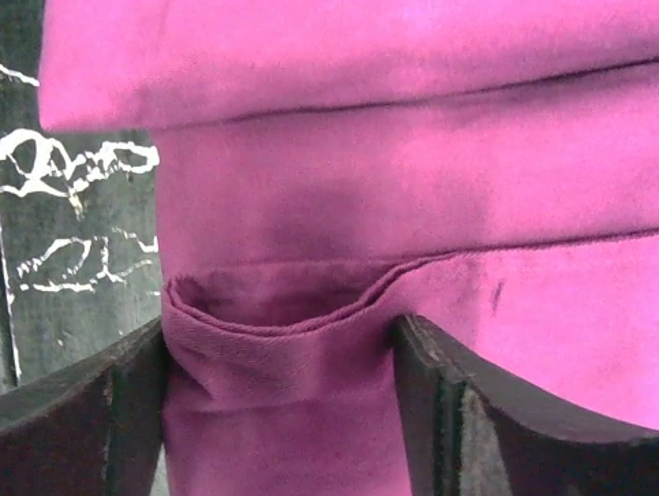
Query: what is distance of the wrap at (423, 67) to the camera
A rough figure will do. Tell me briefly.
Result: 13cm, roughly.
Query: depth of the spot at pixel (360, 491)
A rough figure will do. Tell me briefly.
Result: Depth: 15cm.
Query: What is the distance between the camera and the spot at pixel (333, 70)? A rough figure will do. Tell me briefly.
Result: That's 13cm.
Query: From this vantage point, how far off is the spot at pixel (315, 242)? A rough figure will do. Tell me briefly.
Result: Maybe 15cm.
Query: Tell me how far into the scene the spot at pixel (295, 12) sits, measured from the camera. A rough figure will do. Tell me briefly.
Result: About 13cm from the camera.
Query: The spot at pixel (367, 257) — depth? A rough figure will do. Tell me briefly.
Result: The spot at pixel (367, 257) sits about 15cm away.
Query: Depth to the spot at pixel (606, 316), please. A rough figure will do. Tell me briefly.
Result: About 15cm from the camera.
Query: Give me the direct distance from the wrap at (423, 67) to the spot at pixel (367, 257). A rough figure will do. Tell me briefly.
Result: Best guess: 5cm.
